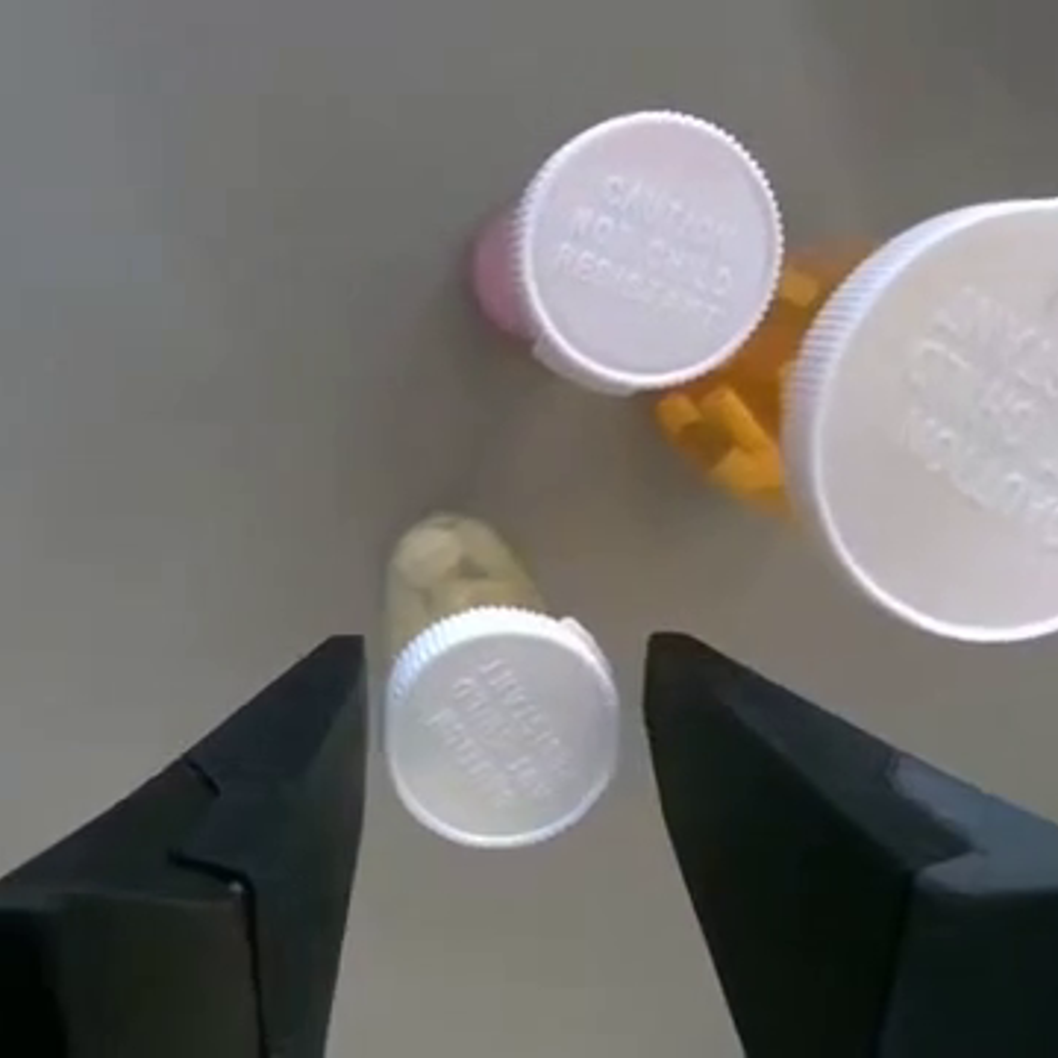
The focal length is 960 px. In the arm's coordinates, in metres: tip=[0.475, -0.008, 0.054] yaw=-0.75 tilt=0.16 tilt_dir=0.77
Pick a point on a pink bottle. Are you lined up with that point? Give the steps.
Pink bottle: pixel (645, 213)
Where the gripper would land: (534, 694)
Error right in the image ≈ 0.009 m
Error up in the image ≈ 0.051 m
Image right, in the arm's axes = (cos(yaw), sin(yaw)) = (cos(-0.75), sin(-0.75)) = (0.732, -0.682)
Image up, in the arm's axes = (-sin(yaw), cos(yaw)) = (0.682, 0.732)
Move = error right × image right + error up × image up = 0.009 × (0.732, -0.682) + 0.051 × (0.682, 0.732) = (0.041, 0.031) m
Goal = tip + move = (0.475, -0.008) + (0.041, 0.031) = (0.516, 0.023) m
Distance to move = √(0.041² + 0.031²) = 0.051 m
Lined up (within 0.02 m)? 0.051 ≥ 0.02, so no
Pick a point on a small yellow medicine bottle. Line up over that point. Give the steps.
Small yellow medicine bottle: pixel (498, 715)
Where the gripper would land: (534, 694)
Error right in the image ≈ -0.005 m
Error up in the image ≈ 0.001 m
Image right, in the arm's axes = (cos(yaw), sin(yaw)) = (cos(-0.75), sin(-0.75)) = (0.732, -0.682)
Image up, in the arm's axes = (-sin(yaw), cos(yaw)) = (0.682, 0.732)
Move = error right × image right + error up × image up = -0.005 × (0.732, -0.682) + 0.001 × (0.682, 0.732) = (-0.003, 0.004) m
Goal = tip + move = (0.475, -0.008) + (-0.003, 0.004) = (0.472, -0.004) m
Distance to move = √((-0.003)² + 0.004²) = 0.005 m
Lined up before the move (within 0.02 m)? 0.005 < 0.02, so yes
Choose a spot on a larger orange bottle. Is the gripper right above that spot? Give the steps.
Larger orange bottle: pixel (1003, 412)
Where the gripper would land: (534, 694)
Error right in the image ≈ 0.045 m
Error up in the image ≈ 0.032 m
Image right, in the arm's axes = (cos(yaw), sin(yaw)) = (cos(-0.75), sin(-0.75)) = (0.732, -0.682)
Image up, in the arm's axes = (-sin(yaw), cos(yaw)) = (0.682, 0.732)
Move = error right × image right + error up × image up = 0.045 × (0.732, -0.682) + 0.032 × (0.682, 0.732) = (0.055, -0.007) m
Goal = tip + move = (0.475, -0.008) + (0.055, -0.007) = (0.530, -0.015) m
Distance to move = √(0.055² + (-0.007)²) = 0.055 m
Lined up (within 0.02 m)? 0.055 ≥ 0.02, so no
